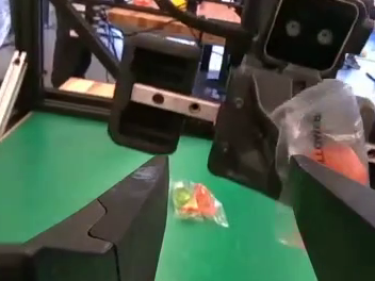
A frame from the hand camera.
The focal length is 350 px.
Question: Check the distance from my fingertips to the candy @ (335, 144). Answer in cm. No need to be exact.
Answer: 4 cm

